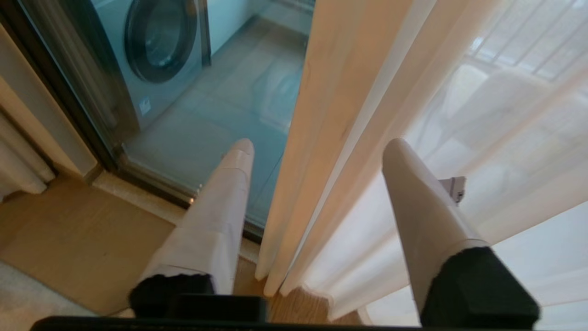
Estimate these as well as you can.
- the surface at <116, 213> distance from the wooden floor at <68, 239>: 0.6ft.
- true distance the surface at <104, 202> to the surface at <76, 300>: 1.4ft.
- larger camera distance the surface at <116, 213> or the surface at <76, 300>: The surface at <116, 213>.
- nearest pick (the surface at <104, 202>, the surface at <32, 53>): The surface at <32, 53>.
- lens-to-wooden floor at <68, 239> distance: 3.9ft.
